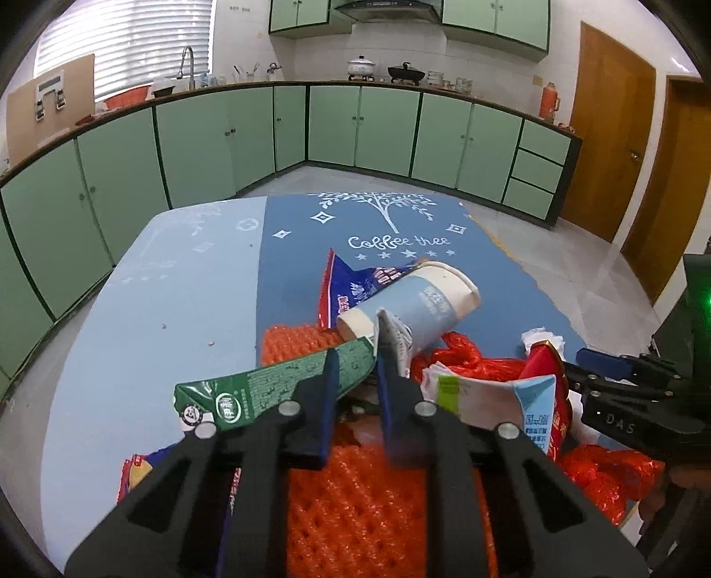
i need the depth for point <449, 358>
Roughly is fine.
15 centimetres
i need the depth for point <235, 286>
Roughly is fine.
25 centimetres
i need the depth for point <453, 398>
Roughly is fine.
11 centimetres
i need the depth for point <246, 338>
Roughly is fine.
21 centimetres
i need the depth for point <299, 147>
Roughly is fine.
204 centimetres
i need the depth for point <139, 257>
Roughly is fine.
27 centimetres
